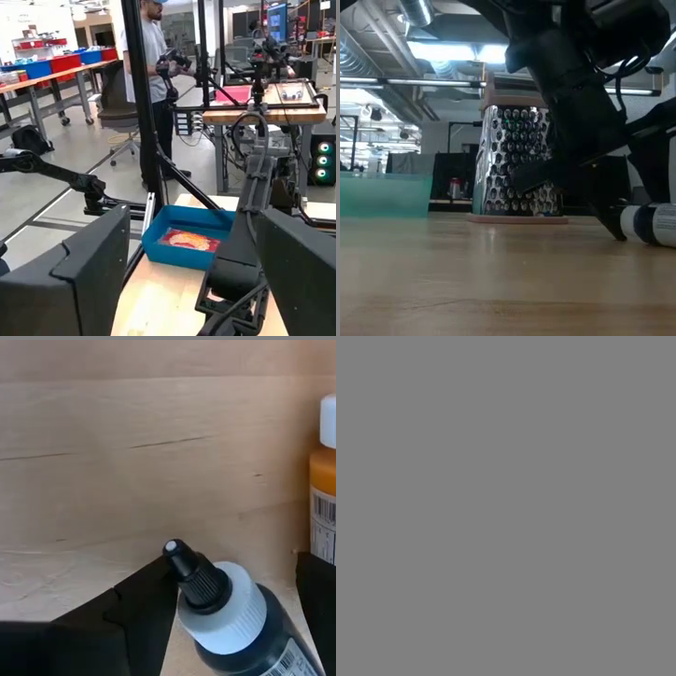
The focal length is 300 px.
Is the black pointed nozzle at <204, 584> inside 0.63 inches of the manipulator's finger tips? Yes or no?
No

